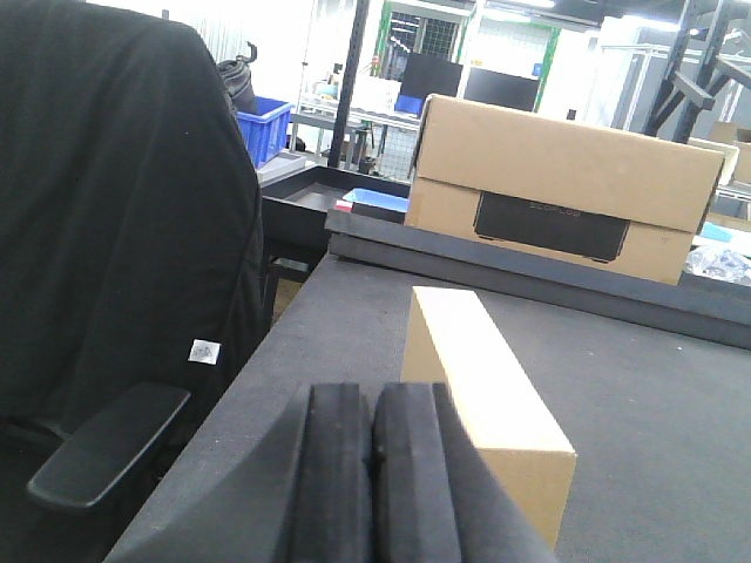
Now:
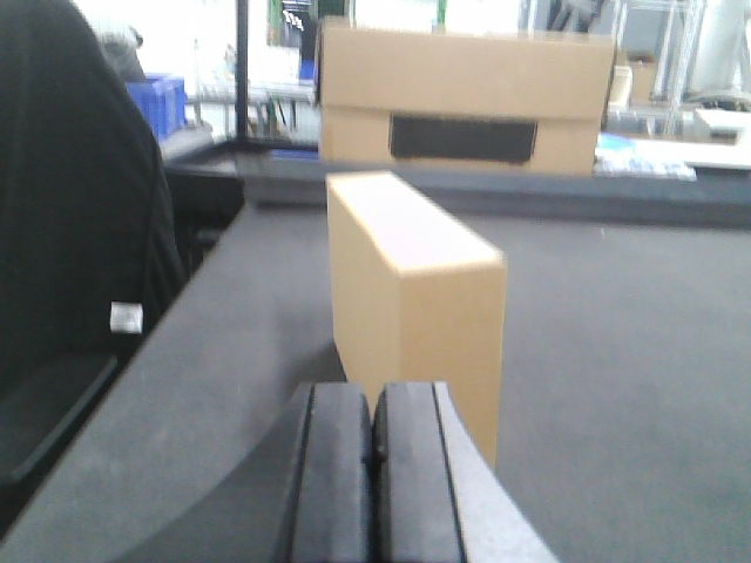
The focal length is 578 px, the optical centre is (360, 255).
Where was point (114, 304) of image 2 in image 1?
[196, 341]
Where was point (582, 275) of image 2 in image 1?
[651, 399]
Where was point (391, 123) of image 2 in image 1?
[480, 202]
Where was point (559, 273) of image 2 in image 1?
[627, 393]
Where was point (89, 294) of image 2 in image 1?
[176, 324]
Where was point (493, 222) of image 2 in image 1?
[567, 317]
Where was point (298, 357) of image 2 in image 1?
hidden
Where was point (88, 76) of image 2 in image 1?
[212, 129]
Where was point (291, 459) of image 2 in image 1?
on the gripper
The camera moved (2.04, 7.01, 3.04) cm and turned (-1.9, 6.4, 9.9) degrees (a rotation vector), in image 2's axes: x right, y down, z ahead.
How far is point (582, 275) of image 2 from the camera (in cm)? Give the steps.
Match in image 1: (651, 399)
Lens distortion: small
Corrected for the turn = (651, 399) rotated by (1.9, -6.4, -9.9) degrees = (590, 329)
Disparity in y = 329 - 275 = 54 px
Pixels from centre = 329 - 255 = 74 px
Depth = (focal length * move down - pixels from centre * move ahead) / disparity = (578 * 7.01 - 74 * 3.04) / 54 = (4051.78 - 224.96) / 54 = 3826.82 / 54 = 70.9 cm
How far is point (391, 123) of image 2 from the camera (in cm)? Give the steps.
Match in image 1: (480, 202)
Lens distortion: small
Corrected for the turn = (480, 202) rotated by (1.9, -6.4, -9.9) degrees = (402, 170)
Disparity in y = 170 - 123 = 47 px
Pixels from centre = 170 - 255 = -85 px
Depth = (focal length * move down - pixels from centre * move ahead) / disparity = (578 * 7.01 - (-85) * 3.04) / 47 = (4051.78 - (-258.4)) / 47 = 4310.18 / 47 = 91.7 cm
